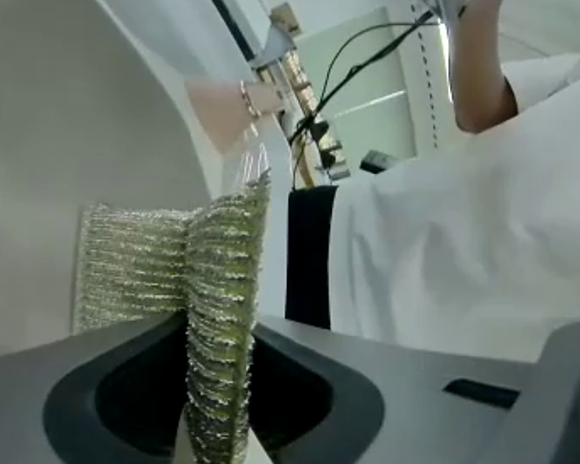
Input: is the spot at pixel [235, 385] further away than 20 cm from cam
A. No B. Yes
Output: A
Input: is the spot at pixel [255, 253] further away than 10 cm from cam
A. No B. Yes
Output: A
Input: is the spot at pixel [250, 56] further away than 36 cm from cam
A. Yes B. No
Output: A
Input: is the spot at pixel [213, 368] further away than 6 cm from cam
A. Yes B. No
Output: A
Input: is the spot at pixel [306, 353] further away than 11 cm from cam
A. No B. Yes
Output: A
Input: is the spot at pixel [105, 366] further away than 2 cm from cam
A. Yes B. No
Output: A
